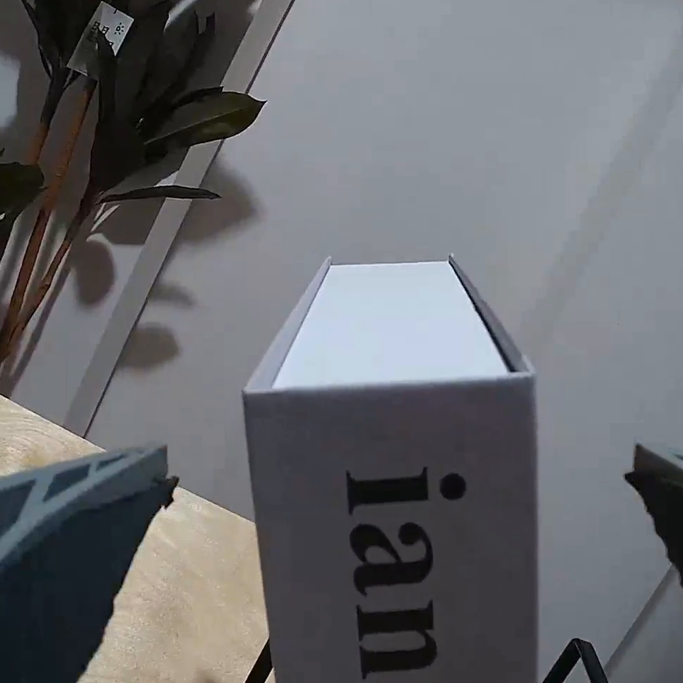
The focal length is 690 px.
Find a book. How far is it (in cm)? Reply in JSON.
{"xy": [394, 398], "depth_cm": 10.4}
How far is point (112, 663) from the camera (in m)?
0.303
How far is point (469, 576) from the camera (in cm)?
11.0
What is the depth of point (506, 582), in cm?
11.0
